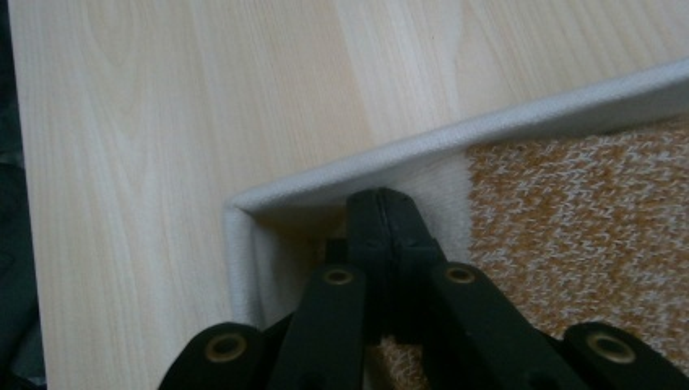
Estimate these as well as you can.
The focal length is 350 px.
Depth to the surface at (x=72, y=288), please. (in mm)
Roughly 185 millimeters
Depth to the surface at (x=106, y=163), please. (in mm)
Roughly 195 millimeters
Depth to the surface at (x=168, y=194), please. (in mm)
Roughly 189 millimeters
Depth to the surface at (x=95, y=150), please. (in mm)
Roughly 197 millimeters
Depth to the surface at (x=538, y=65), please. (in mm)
Roughly 184 millimeters
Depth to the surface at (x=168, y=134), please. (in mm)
Roughly 195 millimeters
